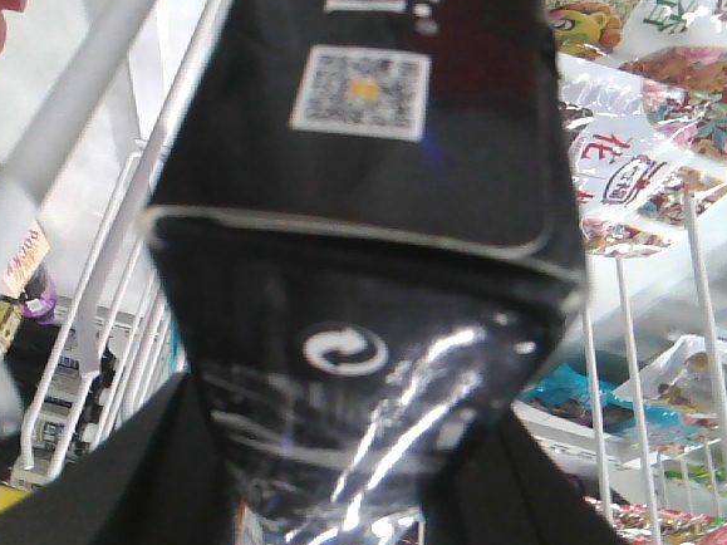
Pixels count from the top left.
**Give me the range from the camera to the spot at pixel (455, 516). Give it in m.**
0.085 metres.

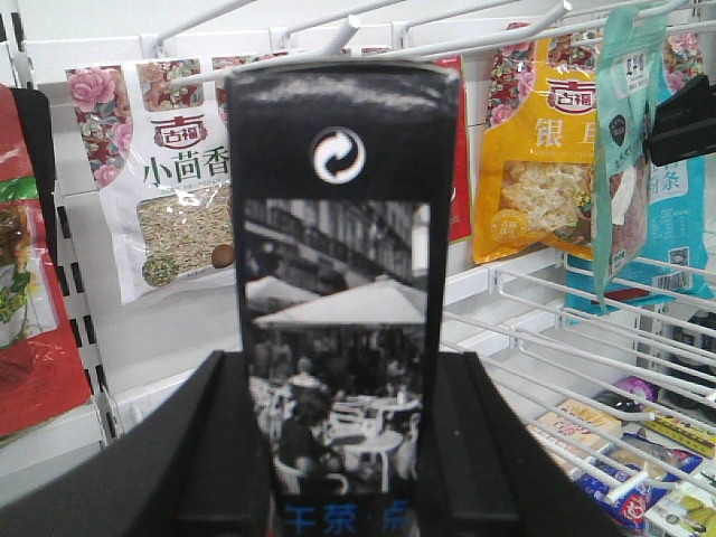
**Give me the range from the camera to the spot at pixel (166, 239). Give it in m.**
0.429 metres.

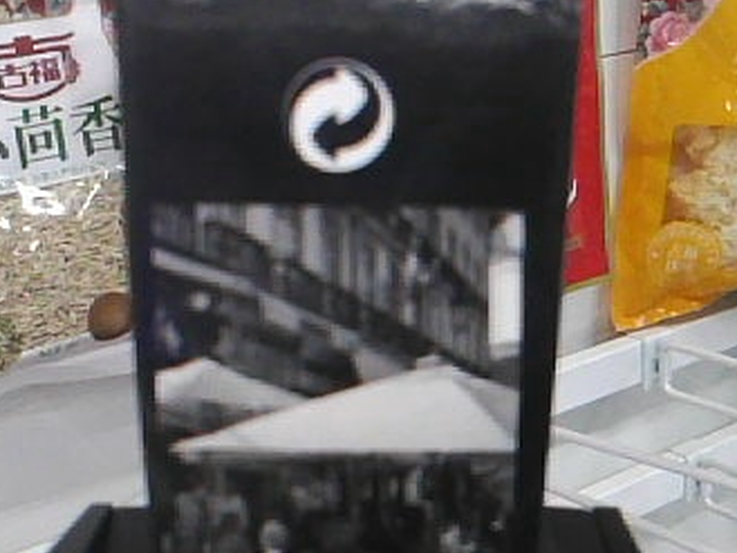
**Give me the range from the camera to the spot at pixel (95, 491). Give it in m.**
0.537 metres.

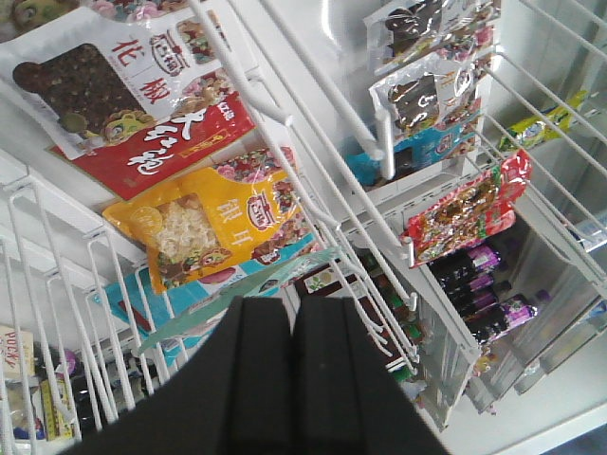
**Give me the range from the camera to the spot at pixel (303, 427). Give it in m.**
0.072 metres.

